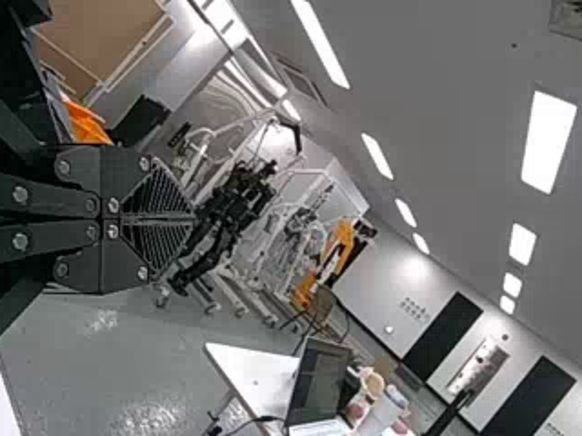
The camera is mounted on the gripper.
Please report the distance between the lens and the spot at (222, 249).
Approximately 3495 millimetres
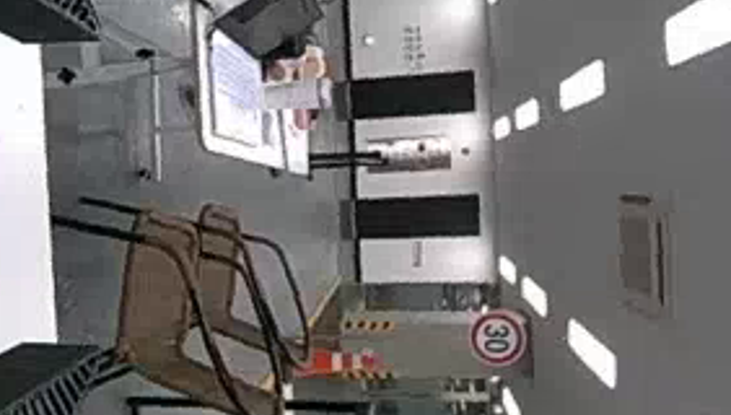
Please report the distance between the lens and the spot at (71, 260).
Approximately 1779 millimetres
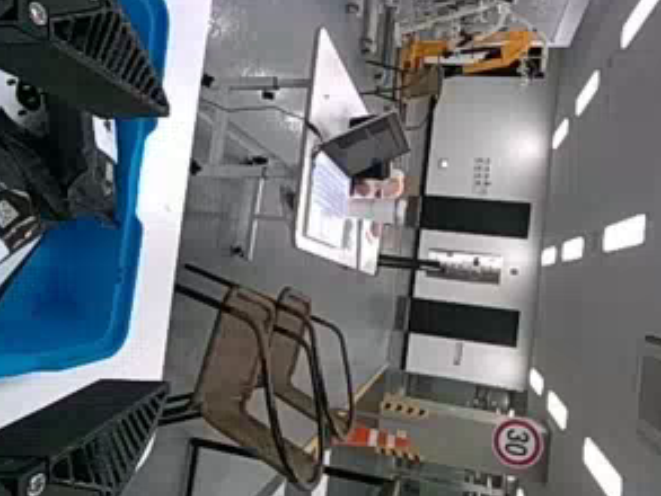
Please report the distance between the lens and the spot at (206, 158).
Approximately 2151 millimetres
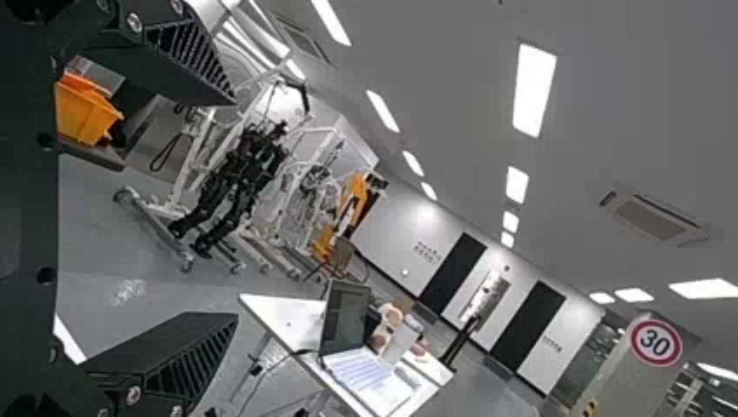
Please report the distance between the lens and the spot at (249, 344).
Approximately 2521 millimetres
